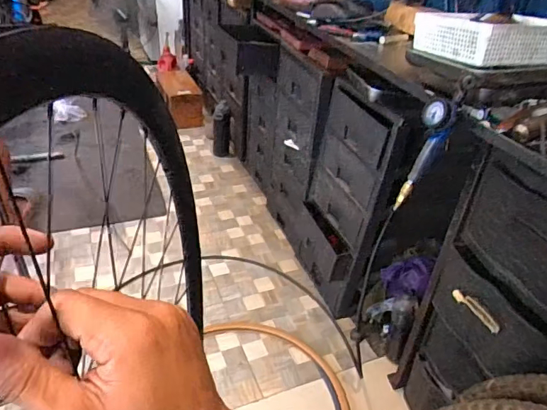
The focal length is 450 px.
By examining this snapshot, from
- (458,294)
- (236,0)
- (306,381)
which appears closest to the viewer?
(458,294)

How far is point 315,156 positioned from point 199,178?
864 mm

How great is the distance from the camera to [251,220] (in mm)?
2026

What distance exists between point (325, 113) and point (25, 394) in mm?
1374

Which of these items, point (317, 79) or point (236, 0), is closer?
point (317, 79)

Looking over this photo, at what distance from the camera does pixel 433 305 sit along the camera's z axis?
1.149 metres

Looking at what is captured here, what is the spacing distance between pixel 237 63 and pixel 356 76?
1.014m

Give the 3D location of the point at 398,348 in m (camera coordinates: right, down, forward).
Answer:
(0.384, 0.440, 1.376)

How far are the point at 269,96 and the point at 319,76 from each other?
495 millimetres

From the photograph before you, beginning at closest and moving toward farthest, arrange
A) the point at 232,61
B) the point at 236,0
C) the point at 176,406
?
the point at 176,406, the point at 236,0, the point at 232,61

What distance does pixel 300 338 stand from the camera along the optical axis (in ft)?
4.915

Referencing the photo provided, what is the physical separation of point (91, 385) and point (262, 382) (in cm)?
122.6

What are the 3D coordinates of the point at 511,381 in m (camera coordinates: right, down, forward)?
(0.422, 0.312, 0.788)

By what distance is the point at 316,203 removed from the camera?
1631 millimetres

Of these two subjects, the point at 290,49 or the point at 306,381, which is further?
the point at 290,49

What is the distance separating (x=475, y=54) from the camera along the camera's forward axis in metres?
0.931

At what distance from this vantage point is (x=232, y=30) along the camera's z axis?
7.170 ft

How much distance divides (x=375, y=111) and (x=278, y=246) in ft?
2.698

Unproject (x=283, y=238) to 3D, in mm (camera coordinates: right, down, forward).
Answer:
(42, 141, 1918)

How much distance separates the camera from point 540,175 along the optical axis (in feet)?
2.645

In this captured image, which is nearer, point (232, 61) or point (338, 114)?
point (338, 114)

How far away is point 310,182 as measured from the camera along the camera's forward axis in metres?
1.648

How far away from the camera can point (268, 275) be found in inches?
68.71
